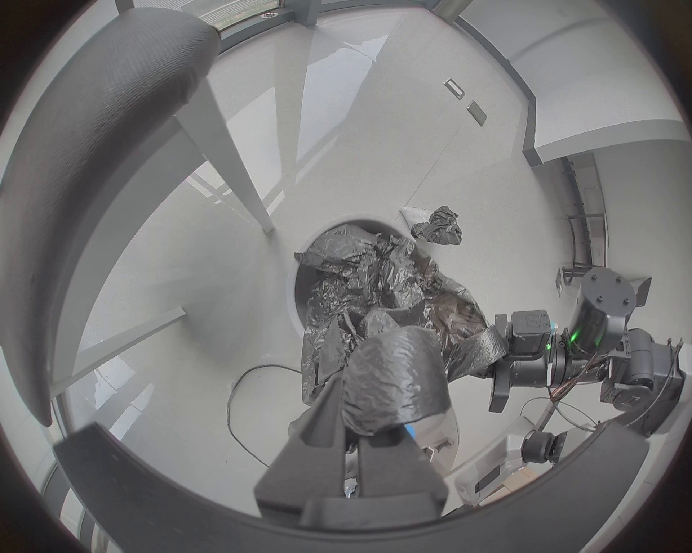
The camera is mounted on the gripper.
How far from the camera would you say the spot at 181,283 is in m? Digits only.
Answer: 0.389
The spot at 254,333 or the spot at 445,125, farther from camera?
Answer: spot at 445,125
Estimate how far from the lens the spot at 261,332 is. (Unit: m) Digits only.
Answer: 0.461
